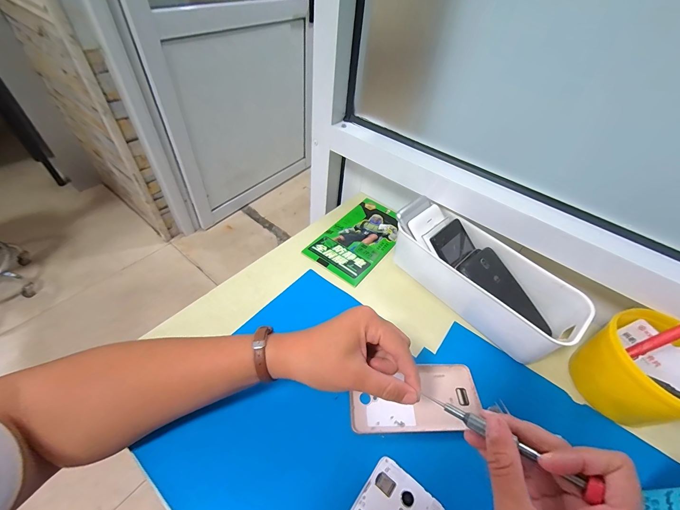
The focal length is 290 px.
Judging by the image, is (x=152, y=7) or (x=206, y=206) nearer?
(x=152, y=7)

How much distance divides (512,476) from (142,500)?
104.9cm

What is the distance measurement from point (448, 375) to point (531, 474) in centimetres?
13.4

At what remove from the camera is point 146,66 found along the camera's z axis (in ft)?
3.324

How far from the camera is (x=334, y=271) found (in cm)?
44.9

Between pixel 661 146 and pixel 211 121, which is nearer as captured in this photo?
pixel 661 146

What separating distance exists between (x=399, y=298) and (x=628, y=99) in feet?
2.126

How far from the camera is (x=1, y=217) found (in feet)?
5.405

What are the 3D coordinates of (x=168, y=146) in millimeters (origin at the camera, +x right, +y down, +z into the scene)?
(-719, -454, 1234)

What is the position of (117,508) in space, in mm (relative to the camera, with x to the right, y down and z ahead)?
(-596, 680, 788)

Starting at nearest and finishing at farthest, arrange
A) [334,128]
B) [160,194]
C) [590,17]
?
[334,128] < [590,17] < [160,194]

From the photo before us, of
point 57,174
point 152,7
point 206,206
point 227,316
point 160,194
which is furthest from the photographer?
point 57,174

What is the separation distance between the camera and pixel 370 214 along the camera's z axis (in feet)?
1.793

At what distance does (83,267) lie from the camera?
4.247 ft

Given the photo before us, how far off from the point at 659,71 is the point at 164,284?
1.633m

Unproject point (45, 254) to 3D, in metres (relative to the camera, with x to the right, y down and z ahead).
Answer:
(-1.367, -0.001, 1.365)

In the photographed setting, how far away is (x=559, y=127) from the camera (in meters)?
0.670

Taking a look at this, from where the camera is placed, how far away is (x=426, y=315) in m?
0.418

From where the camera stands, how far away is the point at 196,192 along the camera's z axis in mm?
1393

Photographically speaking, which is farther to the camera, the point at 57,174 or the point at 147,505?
the point at 57,174

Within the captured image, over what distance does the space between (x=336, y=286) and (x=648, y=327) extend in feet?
1.227

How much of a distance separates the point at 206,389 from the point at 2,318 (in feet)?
4.770

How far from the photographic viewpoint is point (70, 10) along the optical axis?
879mm
